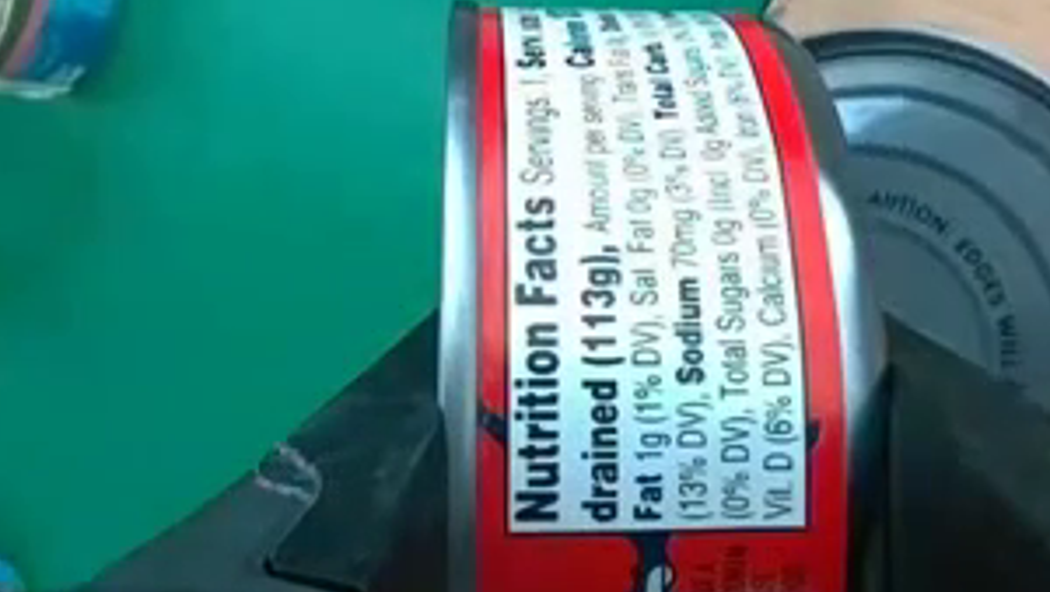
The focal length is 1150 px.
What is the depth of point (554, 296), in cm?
8.3
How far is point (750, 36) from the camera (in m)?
0.105
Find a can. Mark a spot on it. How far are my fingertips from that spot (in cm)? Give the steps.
Where the fingertips would meet: pixel (673, 365), depth: about 10.9 cm
Can: pixel (663, 355), depth: about 8.2 cm
Forward = object depth - fingertip depth = 8.2 - 10.9 = -2.7 cm
Right of the fingertips: about -0.3 cm
Down from the fingertips: about -0.5 cm
Total distance = sqrt(forward^2 + right^2 + down^2) = sqrt((-2.7)^2 + (-0.3)^2 + (-0.5)^2) = 2.8 cm
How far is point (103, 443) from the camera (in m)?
0.410
